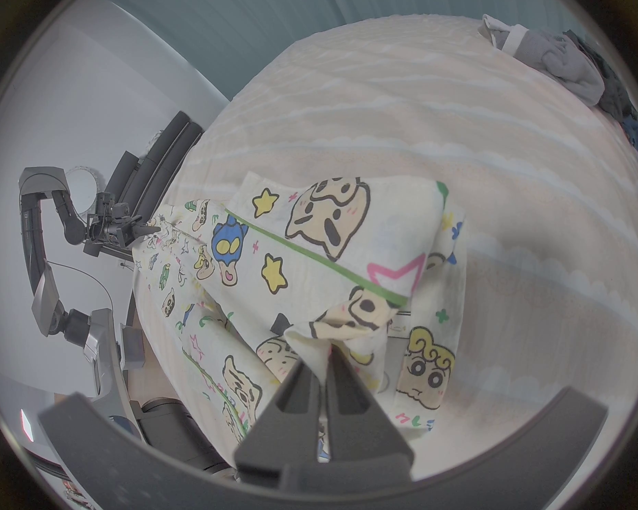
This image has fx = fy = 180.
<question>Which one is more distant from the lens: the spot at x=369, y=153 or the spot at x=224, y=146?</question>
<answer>spot at x=224, y=146</answer>
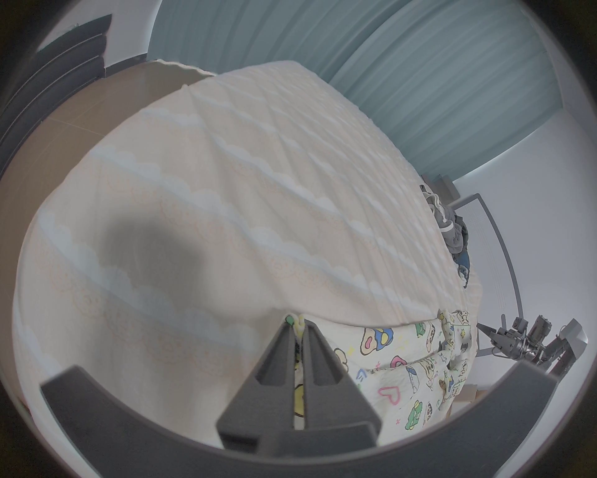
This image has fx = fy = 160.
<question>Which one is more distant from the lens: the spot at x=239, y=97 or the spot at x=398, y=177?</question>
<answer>spot at x=398, y=177</answer>
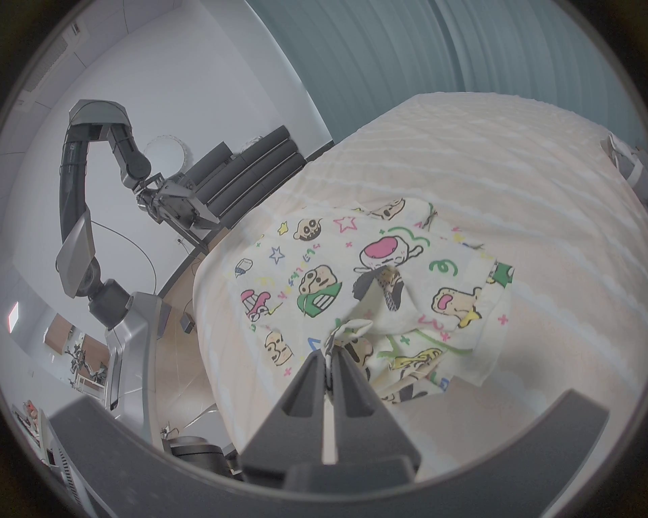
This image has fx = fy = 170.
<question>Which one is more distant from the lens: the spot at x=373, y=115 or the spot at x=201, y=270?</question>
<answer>spot at x=373, y=115</answer>
